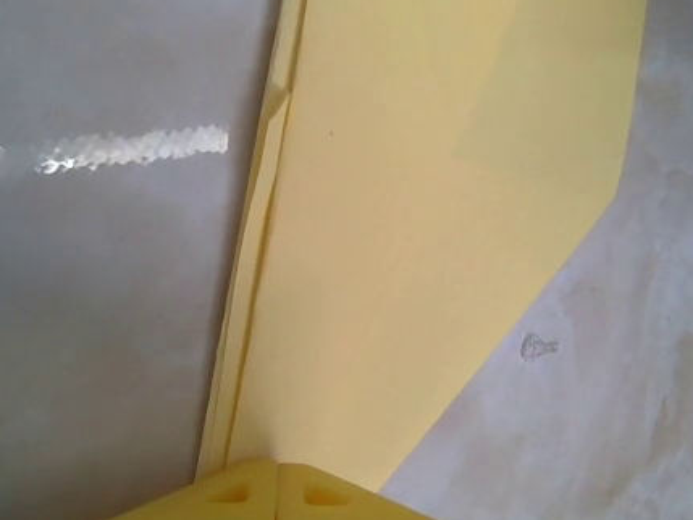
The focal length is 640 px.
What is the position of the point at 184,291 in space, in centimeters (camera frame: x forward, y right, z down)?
(8.1, -2.1, 0.4)

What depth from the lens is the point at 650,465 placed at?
7.45 inches

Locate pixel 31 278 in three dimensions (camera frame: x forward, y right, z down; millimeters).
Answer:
(67, -35, 2)

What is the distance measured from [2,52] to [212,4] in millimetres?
26

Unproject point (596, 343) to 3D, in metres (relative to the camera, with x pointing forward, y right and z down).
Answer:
(0.157, 0.058, 0.020)

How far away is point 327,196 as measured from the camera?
3.64 inches

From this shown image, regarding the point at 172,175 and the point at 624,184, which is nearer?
the point at 172,175

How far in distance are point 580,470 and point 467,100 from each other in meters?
0.10

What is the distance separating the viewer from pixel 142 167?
75 millimetres

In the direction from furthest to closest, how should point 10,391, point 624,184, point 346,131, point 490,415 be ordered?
point 624,184 → point 490,415 → point 346,131 → point 10,391

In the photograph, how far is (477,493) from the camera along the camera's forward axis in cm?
13.3

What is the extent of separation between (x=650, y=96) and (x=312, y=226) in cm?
10.5

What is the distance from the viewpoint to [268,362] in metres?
0.09

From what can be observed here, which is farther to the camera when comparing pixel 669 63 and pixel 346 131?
pixel 669 63

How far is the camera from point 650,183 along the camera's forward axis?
16.3 cm

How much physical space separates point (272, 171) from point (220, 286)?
0.02 metres

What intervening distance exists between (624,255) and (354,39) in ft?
0.32

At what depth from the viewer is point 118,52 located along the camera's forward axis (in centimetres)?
7.1

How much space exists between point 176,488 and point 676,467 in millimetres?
173

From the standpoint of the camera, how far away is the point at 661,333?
180mm

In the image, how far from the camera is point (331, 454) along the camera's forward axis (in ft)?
0.33

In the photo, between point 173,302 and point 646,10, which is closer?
point 173,302

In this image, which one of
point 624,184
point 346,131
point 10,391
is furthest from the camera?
point 624,184
